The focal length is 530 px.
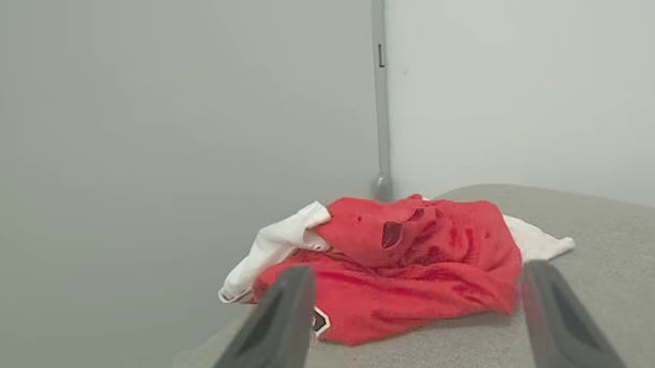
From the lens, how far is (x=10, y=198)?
0.555 m

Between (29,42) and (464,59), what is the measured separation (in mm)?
544

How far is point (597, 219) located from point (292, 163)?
460 mm

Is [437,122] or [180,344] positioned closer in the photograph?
[180,344]

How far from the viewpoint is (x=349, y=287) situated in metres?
0.354

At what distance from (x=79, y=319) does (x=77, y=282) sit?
0.043 metres

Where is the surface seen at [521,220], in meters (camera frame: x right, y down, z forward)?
(0.184, 0.034, 0.481)

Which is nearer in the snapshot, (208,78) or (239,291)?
(239,291)

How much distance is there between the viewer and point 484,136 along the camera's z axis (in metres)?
0.816

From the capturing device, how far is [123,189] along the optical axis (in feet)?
2.071

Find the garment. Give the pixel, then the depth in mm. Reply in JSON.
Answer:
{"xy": [402, 268], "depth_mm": 360}

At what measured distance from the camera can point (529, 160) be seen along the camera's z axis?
0.772 metres

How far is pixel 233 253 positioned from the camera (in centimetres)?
75.5

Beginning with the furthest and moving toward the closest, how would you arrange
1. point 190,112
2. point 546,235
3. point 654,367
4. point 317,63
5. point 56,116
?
point 317,63 > point 190,112 > point 56,116 > point 546,235 > point 654,367

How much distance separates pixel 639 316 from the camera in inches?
12.29

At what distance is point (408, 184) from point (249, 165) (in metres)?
0.321

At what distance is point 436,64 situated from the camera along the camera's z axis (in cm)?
84.3

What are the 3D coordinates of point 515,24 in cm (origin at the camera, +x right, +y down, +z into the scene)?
(26.5, -23.0, 73.2)
